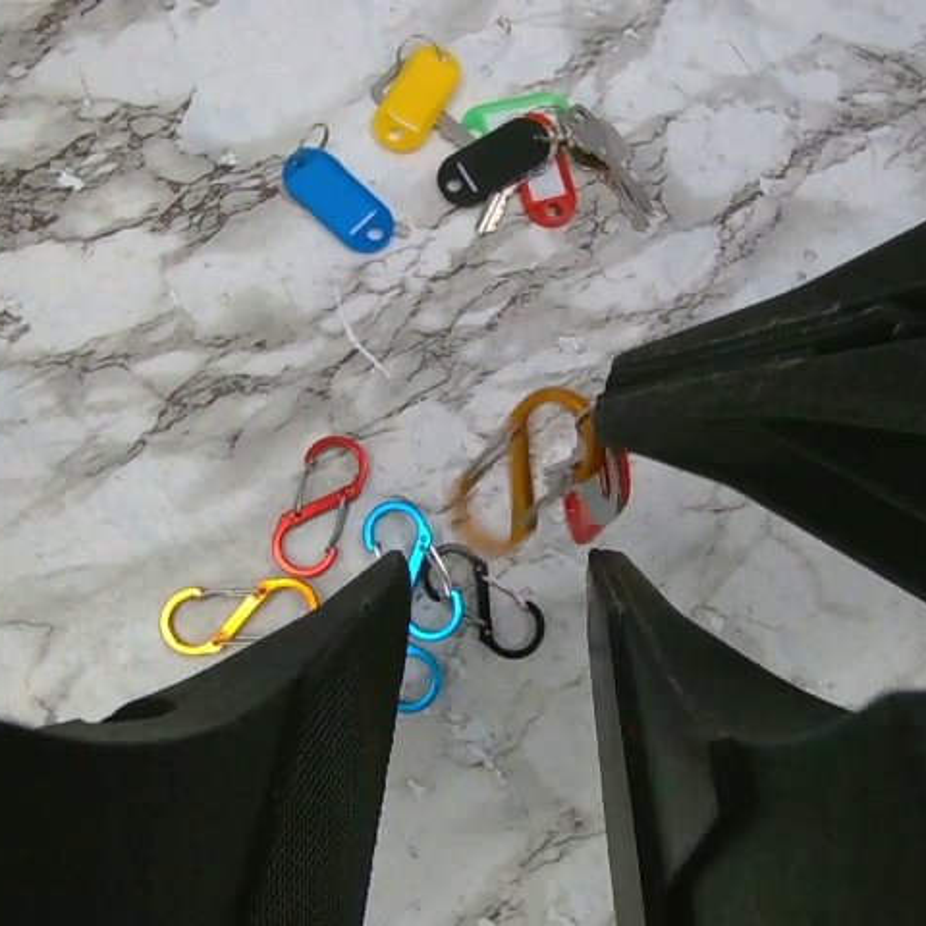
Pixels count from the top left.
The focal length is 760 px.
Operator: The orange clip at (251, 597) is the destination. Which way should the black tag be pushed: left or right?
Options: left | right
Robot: left
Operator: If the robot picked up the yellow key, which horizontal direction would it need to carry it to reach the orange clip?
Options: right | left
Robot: left
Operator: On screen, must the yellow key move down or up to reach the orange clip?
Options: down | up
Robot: down
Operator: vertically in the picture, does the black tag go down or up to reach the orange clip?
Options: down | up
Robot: down
